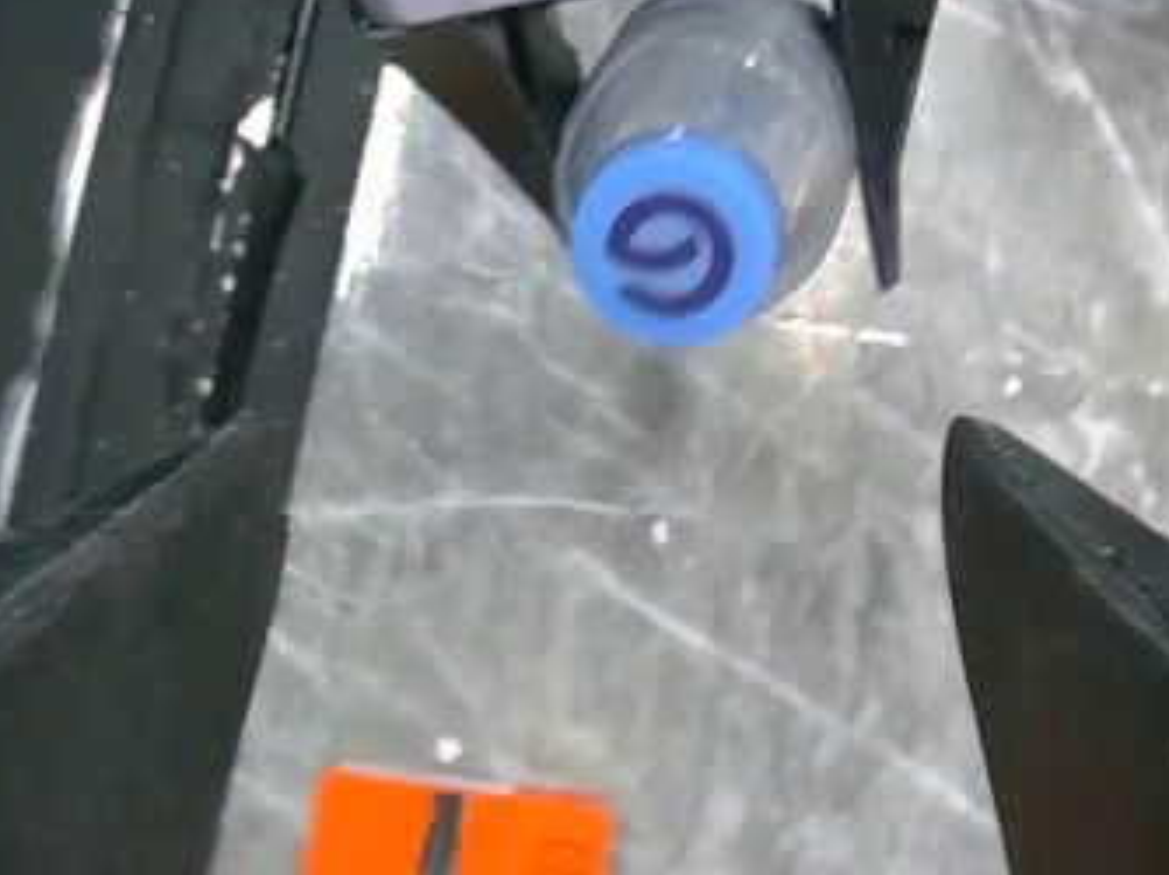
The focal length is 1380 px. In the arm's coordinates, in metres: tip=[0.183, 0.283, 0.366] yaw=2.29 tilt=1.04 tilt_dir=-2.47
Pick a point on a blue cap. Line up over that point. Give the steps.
Blue cap: at (680, 222)
Going straight down, the gripper lands at: (579, 489)
Error right in the image ≈ 0.012 m
Error up in the image ≈ 0.036 m
Image right, in the arm's axes = (cos(yaw), sin(yaw)) = (cos(2.29), sin(2.29)) = (-0.659, 0.752)
Image up, in the arm's axes = (-sin(yaw), cos(yaw)) = (-0.752, -0.659)
Move = error right × image right + error up × image up = 0.012 × (-0.659, 0.752) + 0.036 × (-0.752, -0.659) = (-0.035, -0.015) m
Target = tip + move = (0.183, 0.283) + (-0.035, -0.015) = (0.148, 0.268) m
Distance to move = √((-0.035)² + (-0.015)²) = 0.038 m
Lined up to begin with (within 0.02 m)? 0.038 ≥ 0.02, so no
